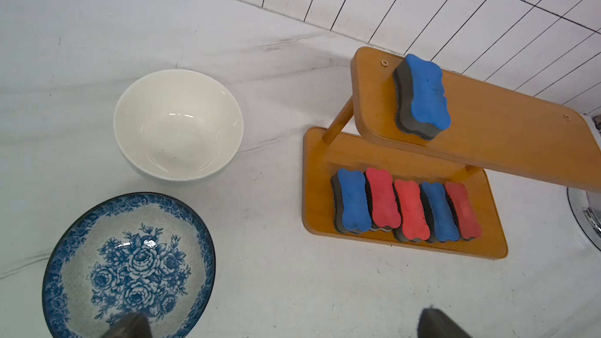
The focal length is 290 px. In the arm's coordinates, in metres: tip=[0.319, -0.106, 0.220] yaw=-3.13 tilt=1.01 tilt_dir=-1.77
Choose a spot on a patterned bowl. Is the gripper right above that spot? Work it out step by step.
Patterned bowl: at (129, 269)
Going straight down, the gripper lands at: (205, 326)
Offset right in the image ≈ -0.073 m
Offset up in the image ≈ 0.043 m
Image right, in the arm's axes = (cos(yaw), sin(yaw)) = (cos(-3.13), sin(-3.13)) = (-1.000, -0.012)
Image up, in the arm's axes = (-sin(yaw), cos(yaw)) = (0.012, -1.000)
Move = offset right × image right + offset up × image up = -0.073 × (-1.000, -0.012) + 0.043 × (0.012, -1.000) = (0.074, -0.042) m
Goal = tip + move = (0.319, -0.106) + (0.074, -0.042) = (0.393, -0.148) m
Length of the move = √(0.074² + (-0.042)²) = 0.085 m
Lined up (within 0.02 m)? 0.085 ≥ 0.02, so no
